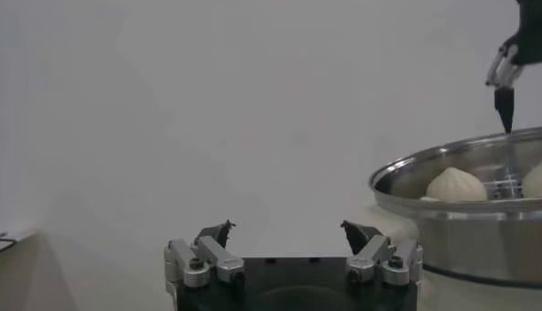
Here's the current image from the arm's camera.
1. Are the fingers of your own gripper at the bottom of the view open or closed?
They are open, with a wide gap between them.
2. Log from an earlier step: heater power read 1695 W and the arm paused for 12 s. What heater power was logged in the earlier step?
The logged heater power was 1695 W.
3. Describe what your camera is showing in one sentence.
My gripper's two open fingers are at the bottom of the view in front of a plain pale wall, with a round metal pot holding white buns on the right and another dark gripper reaching down over it.
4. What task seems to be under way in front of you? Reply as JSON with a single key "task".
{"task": "handling white buns in a round metal steamer pot"}
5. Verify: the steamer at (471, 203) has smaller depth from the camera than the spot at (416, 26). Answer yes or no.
Yes.
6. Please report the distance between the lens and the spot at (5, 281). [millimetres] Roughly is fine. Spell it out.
Six hundred twenty-two millimetres.
